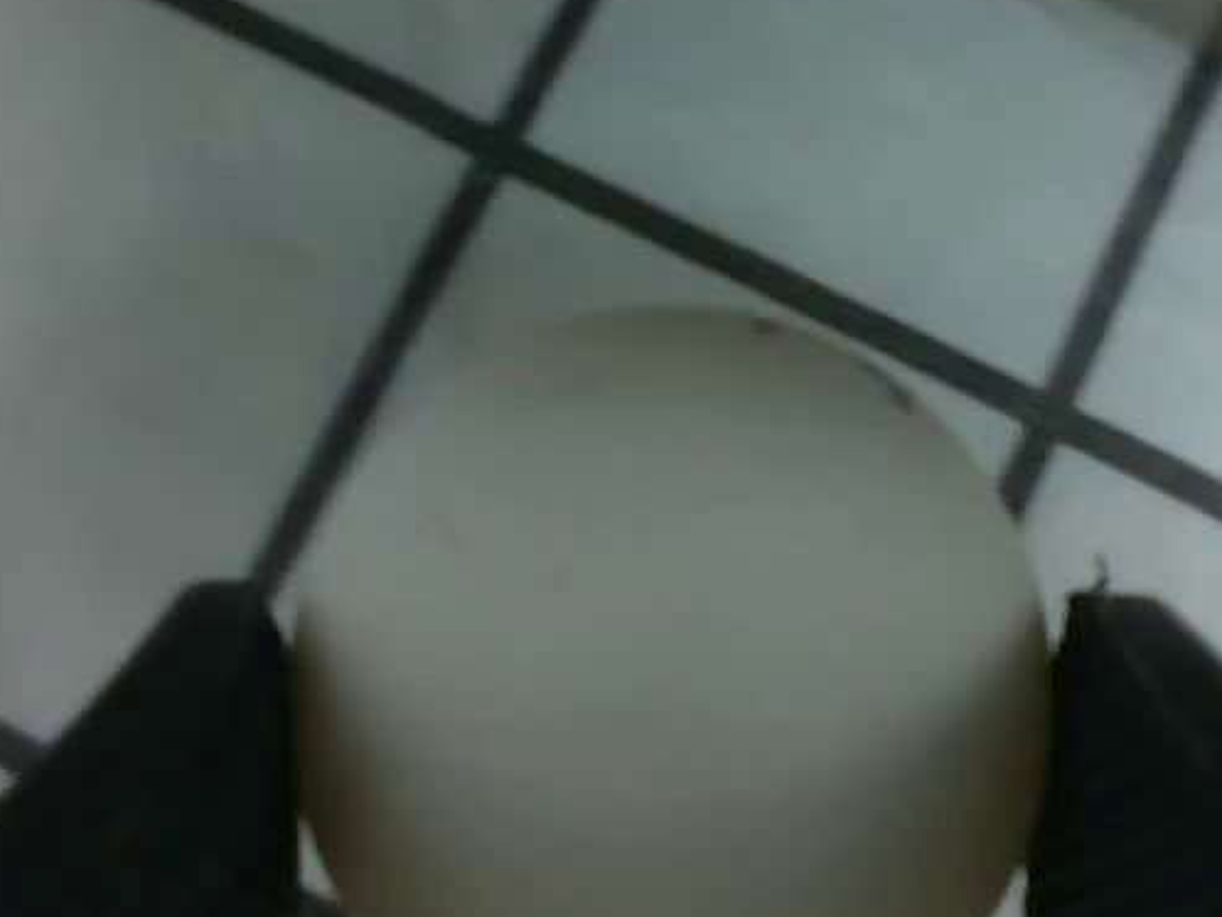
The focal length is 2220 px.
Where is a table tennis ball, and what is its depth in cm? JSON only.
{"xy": [672, 642], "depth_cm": 10.3}
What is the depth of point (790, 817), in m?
0.10
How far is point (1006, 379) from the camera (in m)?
0.14
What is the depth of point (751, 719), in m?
0.10
